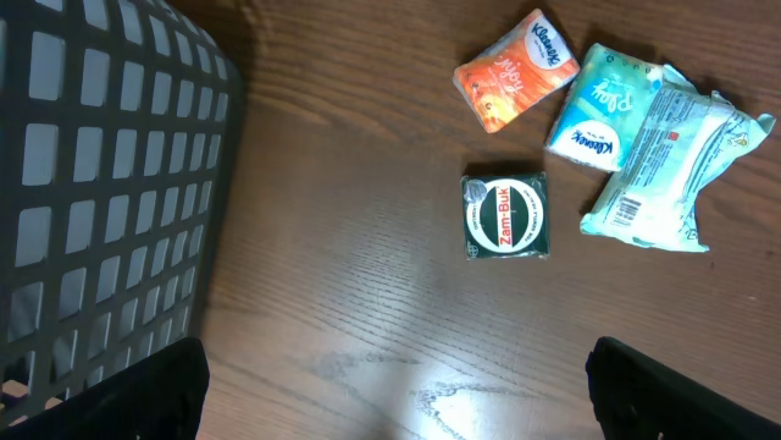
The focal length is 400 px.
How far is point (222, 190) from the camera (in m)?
0.344
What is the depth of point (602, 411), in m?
0.089
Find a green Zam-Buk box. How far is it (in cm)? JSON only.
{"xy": [505, 216], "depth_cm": 29.5}
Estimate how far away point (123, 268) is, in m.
0.231
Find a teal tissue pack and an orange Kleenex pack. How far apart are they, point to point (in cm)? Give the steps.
Teal tissue pack: pixel (605, 109), depth: about 26.7 cm
Orange Kleenex pack: pixel (515, 71), depth: about 26.9 cm
Gap across the image: about 6.6 cm
Depth gap = 26.9 - 26.7 = 0.2 cm
Distance = sqrt(gap across the image^2 + depth gap^2) = sqrt(6.6^2 + 0.2^2) = 6.6 cm
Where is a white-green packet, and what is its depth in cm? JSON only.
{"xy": [671, 171], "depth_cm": 25.9}
